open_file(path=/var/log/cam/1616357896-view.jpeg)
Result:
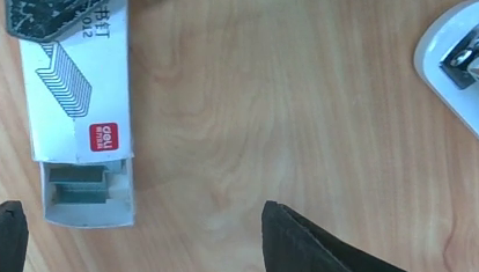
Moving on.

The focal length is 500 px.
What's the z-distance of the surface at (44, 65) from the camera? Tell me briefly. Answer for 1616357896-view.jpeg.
13.3 centimeters or so.
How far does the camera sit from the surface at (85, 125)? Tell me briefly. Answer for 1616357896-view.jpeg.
Somewhere near 14.1 centimeters.
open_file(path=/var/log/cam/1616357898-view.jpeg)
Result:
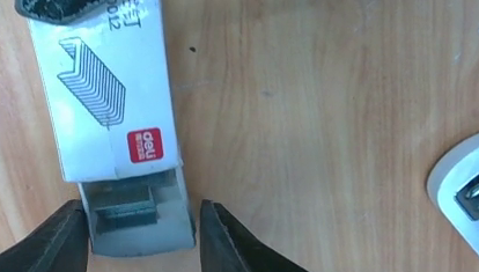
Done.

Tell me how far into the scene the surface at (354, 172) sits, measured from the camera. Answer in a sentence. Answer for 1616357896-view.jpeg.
I'd estimate 18.4 centimeters.
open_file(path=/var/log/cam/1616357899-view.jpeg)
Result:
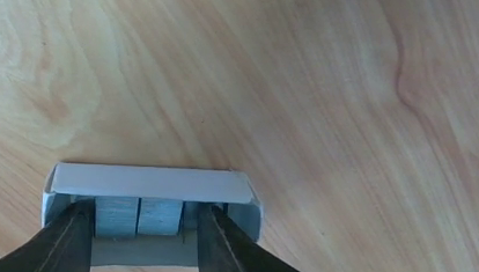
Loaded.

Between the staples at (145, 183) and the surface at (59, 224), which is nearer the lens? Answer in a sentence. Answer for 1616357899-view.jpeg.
The closer one is the surface at (59, 224).
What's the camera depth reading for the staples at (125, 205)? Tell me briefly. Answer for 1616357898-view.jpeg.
Roughly 13.3 centimeters from the viewpoint.
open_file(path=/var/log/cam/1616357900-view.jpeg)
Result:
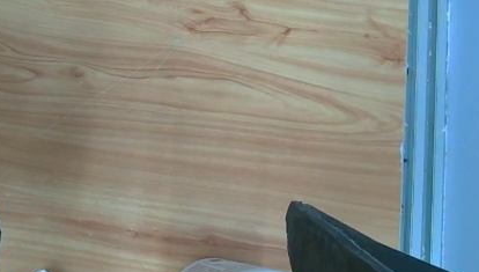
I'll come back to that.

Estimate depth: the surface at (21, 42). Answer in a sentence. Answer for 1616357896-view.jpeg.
The depth is 13.0 centimeters.
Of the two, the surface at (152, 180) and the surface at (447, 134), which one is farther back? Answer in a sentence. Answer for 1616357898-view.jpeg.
It's the surface at (447, 134).
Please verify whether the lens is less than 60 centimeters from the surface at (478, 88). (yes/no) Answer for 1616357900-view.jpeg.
Yes
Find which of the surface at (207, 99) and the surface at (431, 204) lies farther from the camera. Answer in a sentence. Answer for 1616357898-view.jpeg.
That would be the surface at (431, 204).
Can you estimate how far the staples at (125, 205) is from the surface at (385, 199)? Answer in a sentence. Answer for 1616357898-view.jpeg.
I'd say 8.1 centimeters.
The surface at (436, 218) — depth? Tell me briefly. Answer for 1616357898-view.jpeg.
Maybe 17.0 centimeters.
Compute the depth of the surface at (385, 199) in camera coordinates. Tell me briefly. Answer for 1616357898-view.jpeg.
About 16.3 centimeters from the camera.
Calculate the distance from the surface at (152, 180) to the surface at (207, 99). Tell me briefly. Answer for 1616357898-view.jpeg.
Looks like 2.8 centimeters.
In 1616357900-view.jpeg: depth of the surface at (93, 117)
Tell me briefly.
Close to 35.8 centimeters.
